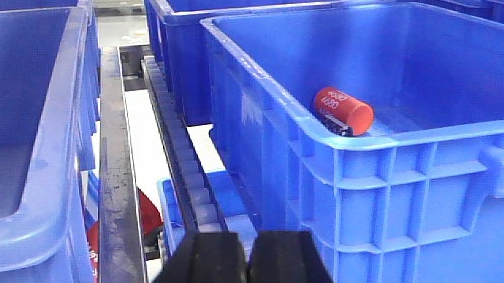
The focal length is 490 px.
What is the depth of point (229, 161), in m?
0.59
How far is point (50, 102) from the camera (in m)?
0.31
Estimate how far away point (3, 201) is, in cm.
52.3
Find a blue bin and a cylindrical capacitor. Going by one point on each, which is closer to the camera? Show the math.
Blue bin: at (424, 210), depth ≈ 31.0 cm
Cylindrical capacitor: at (333, 102), depth ≈ 67.9 cm
Comparison: 31.0 < 67.9
Closer: blue bin
